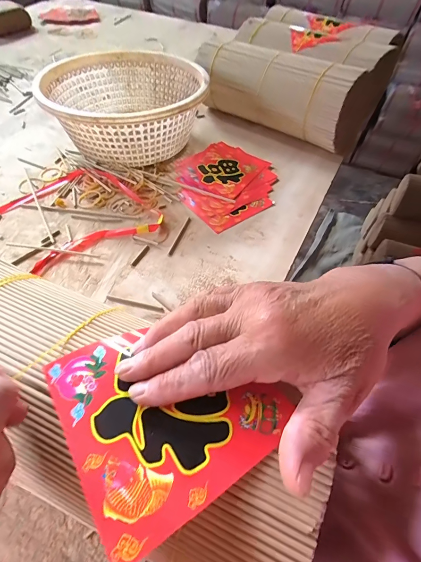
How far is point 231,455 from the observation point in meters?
0.160

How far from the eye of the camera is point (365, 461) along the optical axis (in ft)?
0.753

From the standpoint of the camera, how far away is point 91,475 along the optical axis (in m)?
0.150

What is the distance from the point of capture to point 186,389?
16.4cm

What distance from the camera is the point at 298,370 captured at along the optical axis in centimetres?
15.6

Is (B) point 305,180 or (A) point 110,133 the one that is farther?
(B) point 305,180

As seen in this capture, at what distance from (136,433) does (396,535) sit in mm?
157

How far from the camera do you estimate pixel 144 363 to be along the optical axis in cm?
17.8

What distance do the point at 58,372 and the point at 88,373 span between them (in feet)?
0.061

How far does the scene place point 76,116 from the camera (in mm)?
431

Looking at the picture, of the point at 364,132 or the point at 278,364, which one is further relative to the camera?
the point at 364,132

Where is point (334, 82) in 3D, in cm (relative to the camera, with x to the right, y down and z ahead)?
(20.6, -32.8, 51.3)

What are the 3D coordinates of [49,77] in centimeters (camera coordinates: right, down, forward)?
(-27.1, -34.2, 52.1)

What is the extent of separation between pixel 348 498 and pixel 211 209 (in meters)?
0.384

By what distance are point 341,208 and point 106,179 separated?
1.536 meters

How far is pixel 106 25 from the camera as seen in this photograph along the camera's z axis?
98.2 cm

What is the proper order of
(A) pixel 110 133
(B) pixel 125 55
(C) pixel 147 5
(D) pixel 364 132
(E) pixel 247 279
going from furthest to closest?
1. (D) pixel 364 132
2. (C) pixel 147 5
3. (B) pixel 125 55
4. (A) pixel 110 133
5. (E) pixel 247 279

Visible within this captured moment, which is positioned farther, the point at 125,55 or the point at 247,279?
the point at 125,55

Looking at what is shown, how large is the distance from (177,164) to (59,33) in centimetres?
75.8

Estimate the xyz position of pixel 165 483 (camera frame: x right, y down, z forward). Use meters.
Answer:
(-0.022, 0.099, 0.151)

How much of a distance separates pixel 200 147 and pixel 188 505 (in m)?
0.593

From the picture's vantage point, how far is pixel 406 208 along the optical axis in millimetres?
1002

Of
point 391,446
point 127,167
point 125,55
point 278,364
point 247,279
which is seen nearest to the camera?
point 278,364
